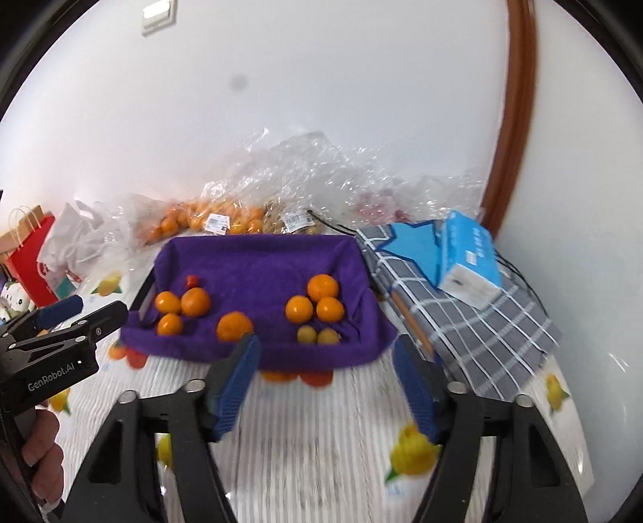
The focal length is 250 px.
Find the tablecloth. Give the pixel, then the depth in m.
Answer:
(322, 434), 0.211 m

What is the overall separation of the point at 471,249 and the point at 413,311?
13.7 cm

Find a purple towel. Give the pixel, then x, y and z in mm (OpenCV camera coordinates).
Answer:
[258, 261], at (-111, -19, 393)

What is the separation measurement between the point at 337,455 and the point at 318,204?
1.300ft

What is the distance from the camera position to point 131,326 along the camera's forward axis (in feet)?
0.81

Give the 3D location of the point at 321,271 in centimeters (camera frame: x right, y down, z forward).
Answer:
(-0.7, -0.3, 37.0)

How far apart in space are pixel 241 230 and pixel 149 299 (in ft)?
0.69

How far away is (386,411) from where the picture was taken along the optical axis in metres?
0.23

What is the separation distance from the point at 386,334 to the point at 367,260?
12.3 centimetres

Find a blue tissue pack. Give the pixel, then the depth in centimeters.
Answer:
[467, 257], 30.2 centimeters

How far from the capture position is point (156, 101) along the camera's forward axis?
0.34 meters

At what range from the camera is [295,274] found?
370mm

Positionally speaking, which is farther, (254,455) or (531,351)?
(531,351)

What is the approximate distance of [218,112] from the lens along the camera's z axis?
391 millimetres

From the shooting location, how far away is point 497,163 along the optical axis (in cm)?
45.9

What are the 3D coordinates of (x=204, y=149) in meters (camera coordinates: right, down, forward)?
(-0.263, -0.268, 0.438)

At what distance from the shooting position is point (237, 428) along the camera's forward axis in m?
0.21

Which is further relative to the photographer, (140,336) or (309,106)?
(309,106)

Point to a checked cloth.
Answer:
[482,322]

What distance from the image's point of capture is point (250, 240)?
0.40 metres

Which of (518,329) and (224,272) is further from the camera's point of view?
(224,272)
